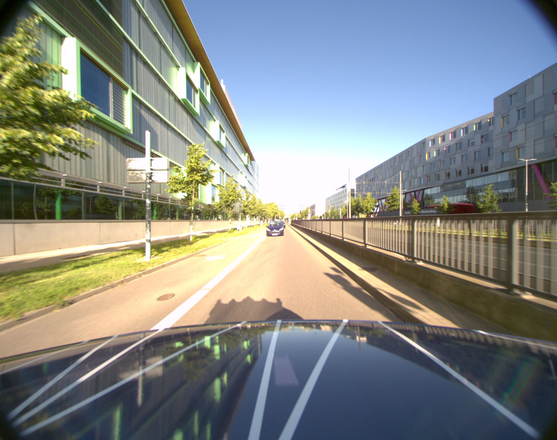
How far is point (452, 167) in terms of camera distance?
56368 millimetres

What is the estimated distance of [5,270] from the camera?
6.34 metres

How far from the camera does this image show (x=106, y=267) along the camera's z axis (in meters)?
7.14

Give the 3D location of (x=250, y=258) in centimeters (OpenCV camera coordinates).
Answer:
(-134, 164, 891)

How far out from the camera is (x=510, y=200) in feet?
134

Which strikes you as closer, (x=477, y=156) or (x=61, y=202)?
(x=61, y=202)

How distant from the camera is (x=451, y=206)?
4286cm

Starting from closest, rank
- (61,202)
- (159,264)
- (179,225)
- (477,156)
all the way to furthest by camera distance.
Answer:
1. (159,264)
2. (61,202)
3. (179,225)
4. (477,156)

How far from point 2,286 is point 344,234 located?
10.8m

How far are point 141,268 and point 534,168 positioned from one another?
200 ft

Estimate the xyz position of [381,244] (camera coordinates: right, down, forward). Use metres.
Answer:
(2.85, 0.63, 5.46)

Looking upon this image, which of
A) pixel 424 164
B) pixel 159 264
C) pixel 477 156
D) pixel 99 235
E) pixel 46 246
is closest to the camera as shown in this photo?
pixel 159 264

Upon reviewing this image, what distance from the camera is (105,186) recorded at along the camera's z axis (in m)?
12.3

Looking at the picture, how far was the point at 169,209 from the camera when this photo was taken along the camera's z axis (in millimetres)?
25071

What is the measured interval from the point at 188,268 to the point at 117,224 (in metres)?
9.55

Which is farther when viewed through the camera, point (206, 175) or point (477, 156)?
point (477, 156)

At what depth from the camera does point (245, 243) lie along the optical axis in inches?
563

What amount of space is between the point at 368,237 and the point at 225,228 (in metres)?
30.1

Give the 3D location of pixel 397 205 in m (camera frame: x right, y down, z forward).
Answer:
(37.32, -5.26, 62.04)

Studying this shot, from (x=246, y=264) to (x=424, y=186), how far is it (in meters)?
75.6

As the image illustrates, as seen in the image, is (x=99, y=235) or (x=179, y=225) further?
(x=179, y=225)

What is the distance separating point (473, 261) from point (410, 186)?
72526mm

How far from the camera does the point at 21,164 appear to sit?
4224 millimetres
